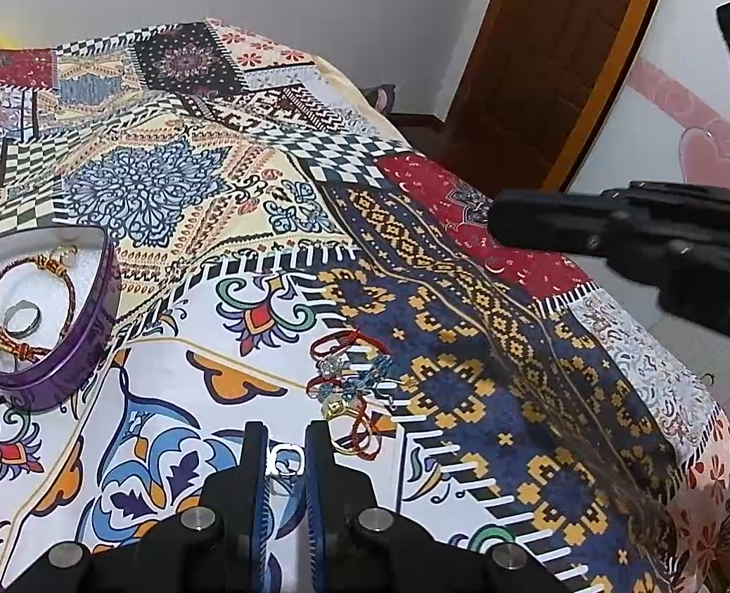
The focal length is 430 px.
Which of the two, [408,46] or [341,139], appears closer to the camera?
[341,139]

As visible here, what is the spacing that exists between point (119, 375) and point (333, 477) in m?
0.126

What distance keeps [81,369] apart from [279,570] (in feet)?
0.446

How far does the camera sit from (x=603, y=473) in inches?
6.45

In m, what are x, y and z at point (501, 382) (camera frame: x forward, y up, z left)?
(0.186, -0.037, -0.063)

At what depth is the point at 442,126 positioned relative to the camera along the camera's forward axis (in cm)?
219.6

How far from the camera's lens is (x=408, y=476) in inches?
5.86

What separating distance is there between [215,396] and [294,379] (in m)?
0.034

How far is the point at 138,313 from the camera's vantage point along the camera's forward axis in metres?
0.203

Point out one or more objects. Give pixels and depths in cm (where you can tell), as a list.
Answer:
- patterned bedspread (176, 198): 26.6 cm
- purple heart-shaped tin (39, 313): 16.8 cm
- wooden door (562, 15): 144.4 cm
- small silver ring (286, 459)

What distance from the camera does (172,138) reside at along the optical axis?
32.2 cm

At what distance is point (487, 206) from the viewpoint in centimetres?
38.1

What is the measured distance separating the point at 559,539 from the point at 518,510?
2.0cm

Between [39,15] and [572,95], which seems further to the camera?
[572,95]

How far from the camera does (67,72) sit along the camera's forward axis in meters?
0.492

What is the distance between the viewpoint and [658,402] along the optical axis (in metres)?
0.251

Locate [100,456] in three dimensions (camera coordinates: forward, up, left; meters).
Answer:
(0.140, -0.064, 0.103)
